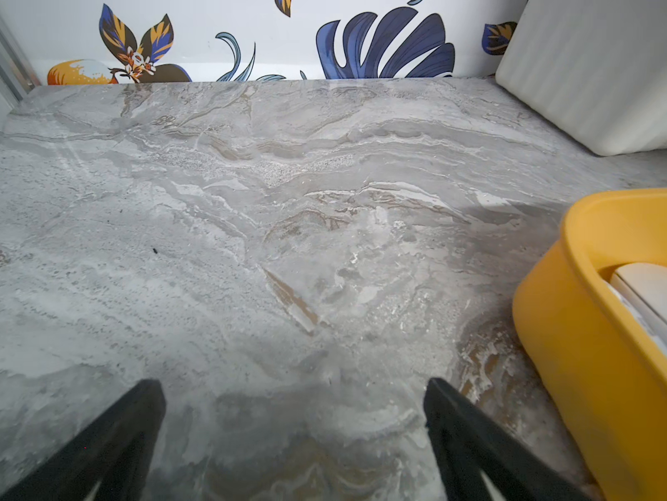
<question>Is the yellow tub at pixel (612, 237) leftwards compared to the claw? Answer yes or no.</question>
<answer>No</answer>
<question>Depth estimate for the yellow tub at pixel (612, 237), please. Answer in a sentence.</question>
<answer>I'd estimate 151 millimetres.</answer>
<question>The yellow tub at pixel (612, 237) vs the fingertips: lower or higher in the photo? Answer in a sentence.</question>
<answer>The yellow tub at pixel (612, 237) is higher in the photo.</answer>
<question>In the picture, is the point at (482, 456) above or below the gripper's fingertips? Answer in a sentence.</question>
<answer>The point at (482, 456) appears below the gripper's fingertips in the picture.</answer>
